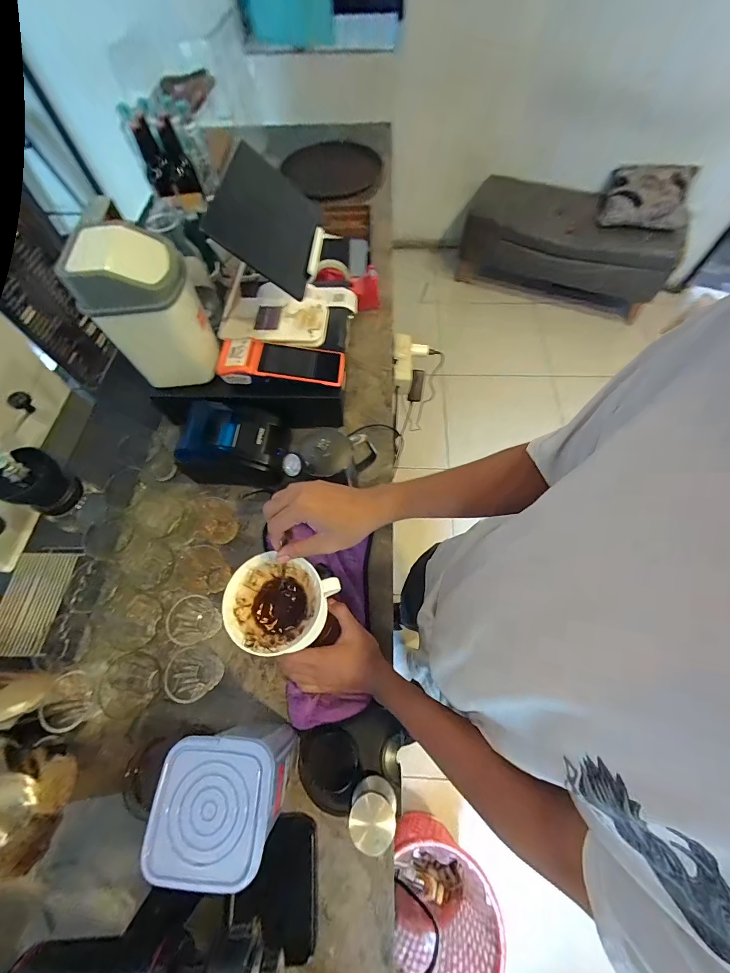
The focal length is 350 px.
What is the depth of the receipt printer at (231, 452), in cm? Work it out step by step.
Edge pixels: (178, 439), (284, 452)
True span ~ 19.7 cm
Apparent span = sqrt((284 - 178)**2 + (452 - 439)**2) = 107 px
Distance = focal length * true span / apparent span = 350 * 19.7 / 107 = 64.4 cm
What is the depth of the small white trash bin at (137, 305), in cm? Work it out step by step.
Edge pixels: (76, 231), (214, 377)
True span ~ 32.2 cm
Apparent span = sqrt((214 - 76)**2 + (377 - 231)**2) = 201 px
Distance = focal length * true span / apparent span = 350 * 32.2 / 201 = 56.1 cm
